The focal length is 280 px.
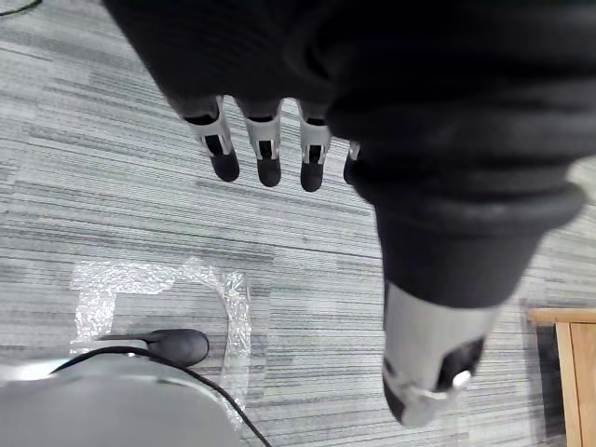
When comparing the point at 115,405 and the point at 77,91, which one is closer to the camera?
the point at 115,405

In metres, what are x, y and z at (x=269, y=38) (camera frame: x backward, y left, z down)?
(-0.053, 0.007, -0.037)

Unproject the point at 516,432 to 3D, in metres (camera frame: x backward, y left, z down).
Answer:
(-0.786, -0.594, 0.561)

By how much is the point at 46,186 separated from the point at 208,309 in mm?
363

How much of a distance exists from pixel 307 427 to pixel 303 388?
77mm

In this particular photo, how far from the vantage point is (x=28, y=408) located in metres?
0.172

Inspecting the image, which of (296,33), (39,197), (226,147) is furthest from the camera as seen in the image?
(39,197)

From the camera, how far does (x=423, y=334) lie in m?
0.065

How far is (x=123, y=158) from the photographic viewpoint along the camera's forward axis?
1.816 feet

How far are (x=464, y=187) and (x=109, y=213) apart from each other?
2.040 feet

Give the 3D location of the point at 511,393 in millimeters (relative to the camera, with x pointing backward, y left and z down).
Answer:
(-802, -590, 458)

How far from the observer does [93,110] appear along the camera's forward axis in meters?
0.550

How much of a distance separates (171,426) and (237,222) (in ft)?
1.453

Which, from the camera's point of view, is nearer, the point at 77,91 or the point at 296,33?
the point at 296,33

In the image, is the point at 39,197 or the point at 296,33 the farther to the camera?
the point at 39,197

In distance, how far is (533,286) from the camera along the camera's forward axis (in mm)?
917

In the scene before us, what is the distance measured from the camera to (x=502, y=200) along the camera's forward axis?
0.045m

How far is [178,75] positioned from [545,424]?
123.4 cm

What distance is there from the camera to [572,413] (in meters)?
0.780

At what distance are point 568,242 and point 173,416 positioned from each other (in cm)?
136.3

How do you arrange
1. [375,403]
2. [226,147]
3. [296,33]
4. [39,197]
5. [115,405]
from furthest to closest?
[375,403]
[39,197]
[115,405]
[226,147]
[296,33]

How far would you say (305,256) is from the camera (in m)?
0.640

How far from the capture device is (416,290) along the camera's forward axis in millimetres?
61
